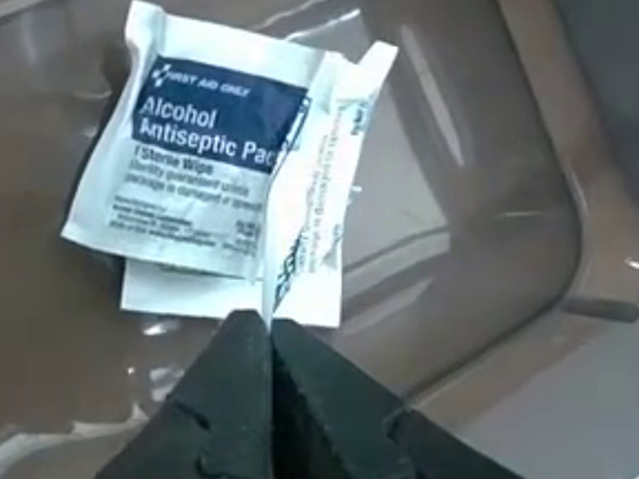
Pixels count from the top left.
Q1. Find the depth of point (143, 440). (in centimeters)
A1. 6.7 centimeters.

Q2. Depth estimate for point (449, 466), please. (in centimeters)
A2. 6.6 centimeters.

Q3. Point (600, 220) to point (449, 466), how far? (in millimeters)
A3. 162 millimeters.

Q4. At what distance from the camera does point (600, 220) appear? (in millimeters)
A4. 212 millimeters.

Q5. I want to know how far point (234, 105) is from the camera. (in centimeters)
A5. 14.0 centimeters.

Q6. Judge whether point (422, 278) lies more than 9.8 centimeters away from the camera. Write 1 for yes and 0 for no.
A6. 1

